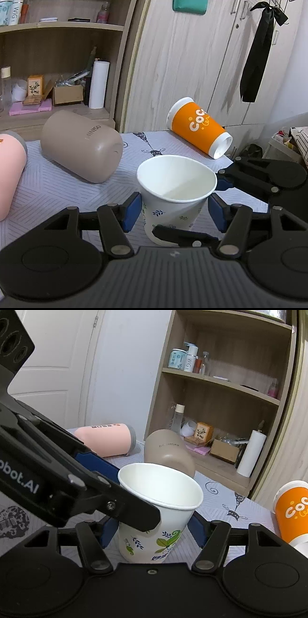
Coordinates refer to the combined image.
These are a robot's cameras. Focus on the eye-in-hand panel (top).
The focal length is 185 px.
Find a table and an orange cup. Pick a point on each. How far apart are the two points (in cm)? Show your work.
Table: pixel (47, 198), depth ≈ 18.2 cm
Orange cup: pixel (198, 130), depth ≈ 36.2 cm
Offset in the image plane ≈ 22.7 cm
Depth offset = 36.2 - 18.2 = 18.0 cm
Total distance = sqrt(offset in the image plane^2 + depth offset^2) = sqrt(22.7^2 + 18.0^2) = 29.0 cm
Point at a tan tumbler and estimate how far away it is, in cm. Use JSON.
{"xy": [82, 154], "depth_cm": 19.6}
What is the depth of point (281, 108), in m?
1.173
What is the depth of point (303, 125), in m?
1.056
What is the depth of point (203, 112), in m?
0.380
